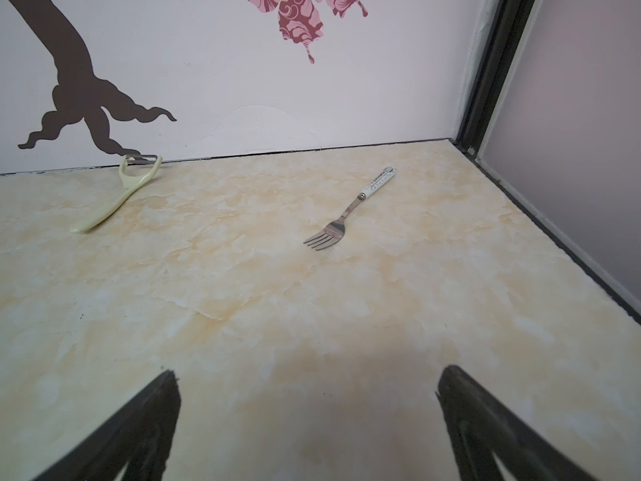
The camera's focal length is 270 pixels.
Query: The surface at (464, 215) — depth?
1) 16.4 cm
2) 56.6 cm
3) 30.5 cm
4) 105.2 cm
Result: 3
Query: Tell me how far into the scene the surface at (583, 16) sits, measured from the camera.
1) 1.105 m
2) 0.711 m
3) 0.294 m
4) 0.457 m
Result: 3
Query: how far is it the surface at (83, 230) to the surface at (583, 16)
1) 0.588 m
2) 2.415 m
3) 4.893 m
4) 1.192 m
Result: 1
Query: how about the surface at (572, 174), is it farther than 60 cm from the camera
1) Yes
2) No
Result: 2
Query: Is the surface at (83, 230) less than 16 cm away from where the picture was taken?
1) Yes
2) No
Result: 2
